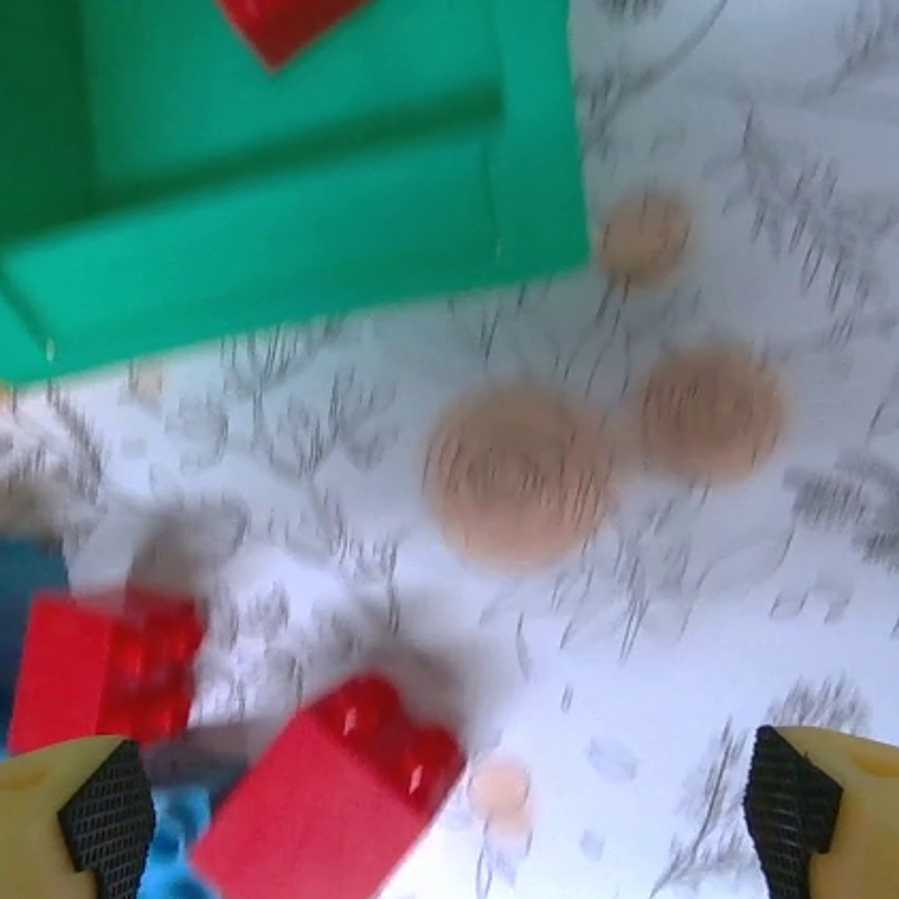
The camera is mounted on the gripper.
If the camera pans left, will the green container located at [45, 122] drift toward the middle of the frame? yes
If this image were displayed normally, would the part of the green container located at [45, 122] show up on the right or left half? left
